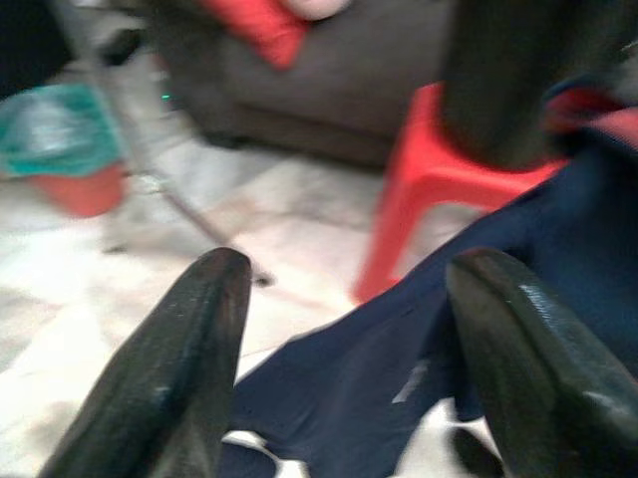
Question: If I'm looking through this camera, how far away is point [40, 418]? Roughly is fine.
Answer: 0.74 m

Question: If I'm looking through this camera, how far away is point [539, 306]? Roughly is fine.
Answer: 0.07 m

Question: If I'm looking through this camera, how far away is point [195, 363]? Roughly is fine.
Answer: 0.06 m

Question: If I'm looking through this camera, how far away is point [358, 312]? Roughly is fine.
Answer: 0.20 m

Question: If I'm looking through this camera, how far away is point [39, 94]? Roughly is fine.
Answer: 0.91 m

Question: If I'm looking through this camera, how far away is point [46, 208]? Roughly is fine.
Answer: 1.00 m

